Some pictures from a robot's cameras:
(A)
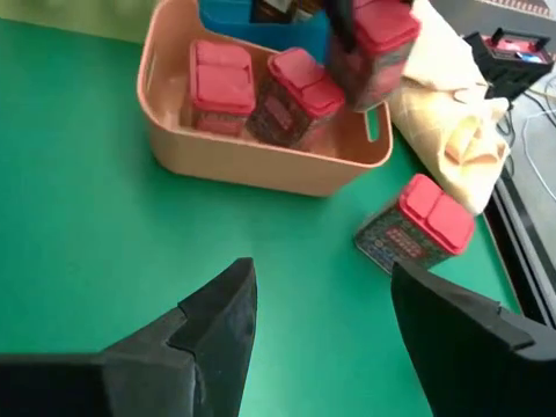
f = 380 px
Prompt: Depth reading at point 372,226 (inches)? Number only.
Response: 12.9

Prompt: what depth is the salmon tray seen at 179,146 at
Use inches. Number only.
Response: 10.9

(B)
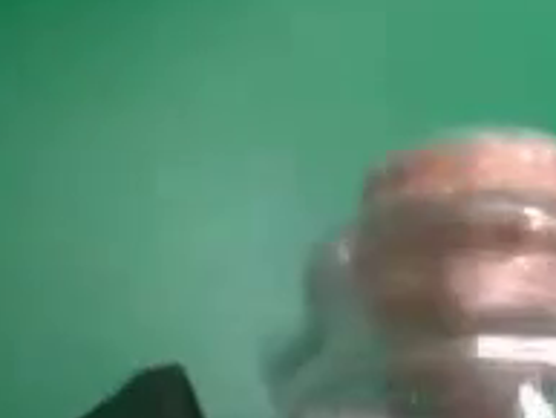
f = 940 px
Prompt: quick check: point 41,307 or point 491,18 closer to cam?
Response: point 41,307

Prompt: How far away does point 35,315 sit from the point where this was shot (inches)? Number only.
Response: 4.4

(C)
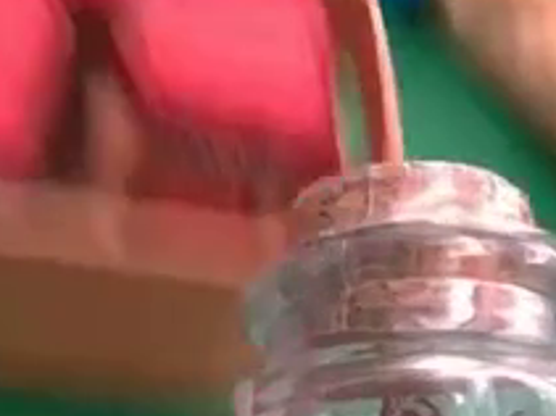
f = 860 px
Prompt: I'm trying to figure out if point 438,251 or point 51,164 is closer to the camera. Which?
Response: point 438,251

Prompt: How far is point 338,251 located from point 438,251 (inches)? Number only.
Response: 0.4

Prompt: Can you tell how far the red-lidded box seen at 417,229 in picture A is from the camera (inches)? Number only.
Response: 11.6

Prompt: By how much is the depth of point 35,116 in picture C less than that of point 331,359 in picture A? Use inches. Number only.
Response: 4.3

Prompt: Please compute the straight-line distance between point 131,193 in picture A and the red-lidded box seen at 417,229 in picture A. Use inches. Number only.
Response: 9.2

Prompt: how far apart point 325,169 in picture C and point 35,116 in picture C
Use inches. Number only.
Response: 2.7

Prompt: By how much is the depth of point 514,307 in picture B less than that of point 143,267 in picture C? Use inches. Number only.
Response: 4.0

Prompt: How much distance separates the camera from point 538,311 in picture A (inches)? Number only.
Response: 14.7

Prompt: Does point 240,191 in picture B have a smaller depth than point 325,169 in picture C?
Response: yes

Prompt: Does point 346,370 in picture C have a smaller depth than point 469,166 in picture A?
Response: yes

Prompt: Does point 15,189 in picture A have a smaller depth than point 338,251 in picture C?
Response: no

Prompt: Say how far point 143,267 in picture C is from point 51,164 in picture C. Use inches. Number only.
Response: 1.4

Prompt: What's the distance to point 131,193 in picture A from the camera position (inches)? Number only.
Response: 12.3

